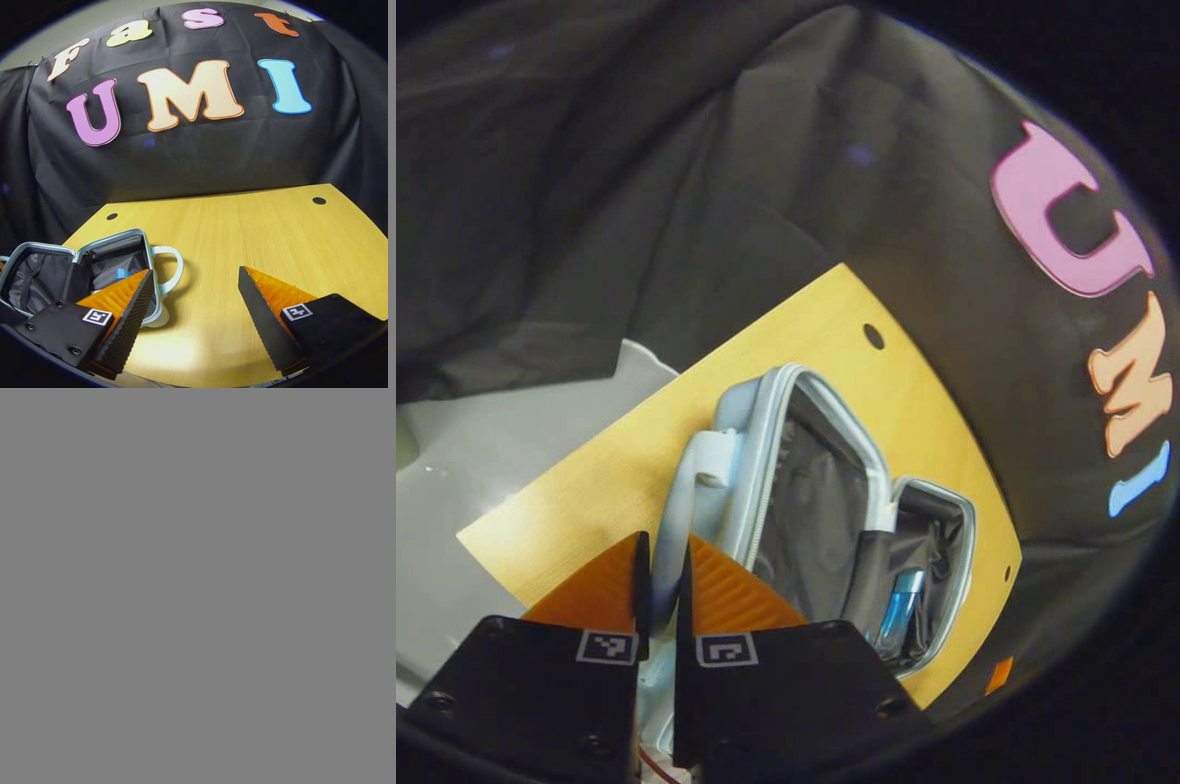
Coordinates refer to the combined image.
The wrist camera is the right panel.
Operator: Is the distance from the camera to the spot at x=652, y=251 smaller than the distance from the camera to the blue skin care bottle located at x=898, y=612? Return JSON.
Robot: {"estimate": false}
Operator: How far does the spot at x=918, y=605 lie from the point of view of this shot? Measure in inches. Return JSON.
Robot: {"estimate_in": 15.0}
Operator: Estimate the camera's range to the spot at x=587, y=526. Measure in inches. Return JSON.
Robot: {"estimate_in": 8.2}
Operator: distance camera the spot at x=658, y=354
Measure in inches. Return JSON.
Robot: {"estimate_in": 43.1}
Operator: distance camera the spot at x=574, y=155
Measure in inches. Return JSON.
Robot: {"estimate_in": 12.8}
